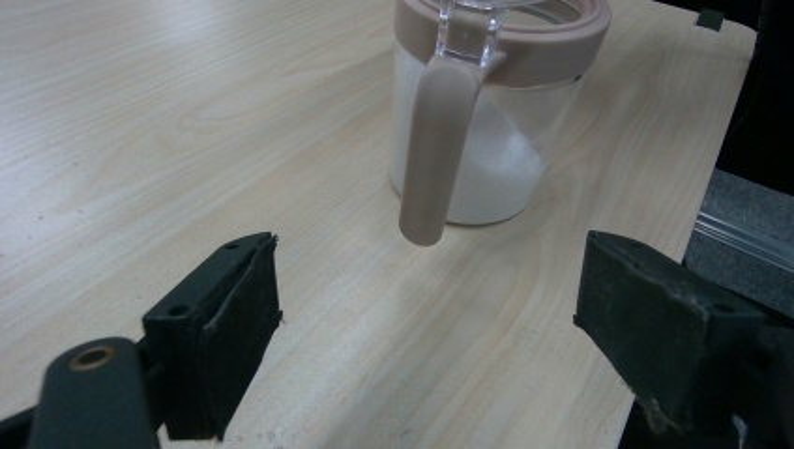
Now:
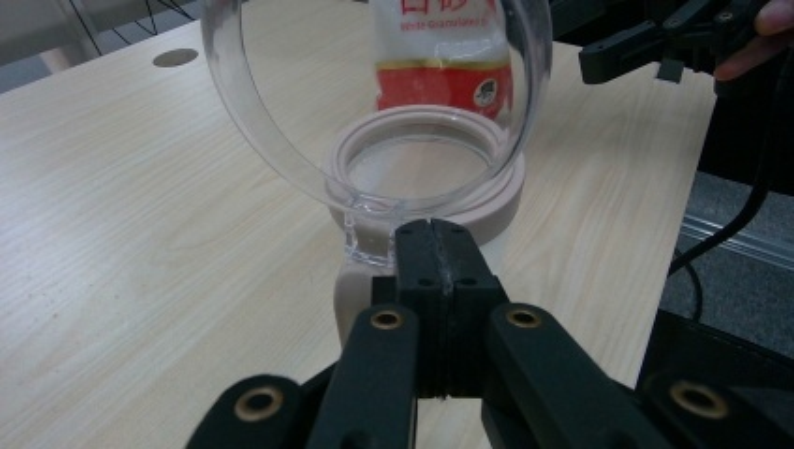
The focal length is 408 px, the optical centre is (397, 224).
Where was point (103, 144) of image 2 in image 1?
[122, 22]
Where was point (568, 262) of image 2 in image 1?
[610, 166]
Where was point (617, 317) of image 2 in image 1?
[660, 215]
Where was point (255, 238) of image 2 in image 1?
[288, 117]
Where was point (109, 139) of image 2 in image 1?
[128, 18]
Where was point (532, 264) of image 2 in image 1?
[575, 164]
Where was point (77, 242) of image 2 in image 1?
[97, 102]
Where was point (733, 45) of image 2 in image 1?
out of view
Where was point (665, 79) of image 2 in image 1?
[705, 27]
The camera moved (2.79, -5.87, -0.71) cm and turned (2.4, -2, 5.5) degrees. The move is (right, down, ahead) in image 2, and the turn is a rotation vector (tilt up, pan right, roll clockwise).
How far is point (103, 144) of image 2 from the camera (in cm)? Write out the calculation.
Match in image 1: (122, 22)
Lens distortion: small
Corrected for the turn = (122, 22) rotated by (-2.4, 2, -5.5) degrees = (130, 72)
Disparity in y = 72 - 144 = -72 px
Pixels from centre = 72 - 224 = -152 px
Depth = (focal length * move down - pixels from centre * move ahead) / disparity = (408 * (-5.87) - (-152) * (-0.71)) / (-72) = (-2394.96 - 107.92) / (-72) = -2502.88 / (-72) = 34.8 cm
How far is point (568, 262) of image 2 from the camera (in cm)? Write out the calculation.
Match in image 1: (610, 166)
Lens distortion: small
Corrected for the turn = (610, 166) rotated by (-2.4, 2, -5.5) degrees = (621, 161)
Disparity in y = 161 - 262 = -101 px
Pixels from centre = 161 - 224 = -63 px
Depth = (focal length * move down - pixels from centre * move ahead) / disparity = (408 * (-5.87) - (-63) * (-0.71)) / (-101) = (-2394.96 - 44.73) / (-101) = -2439.69 / (-101) = 24.2 cm
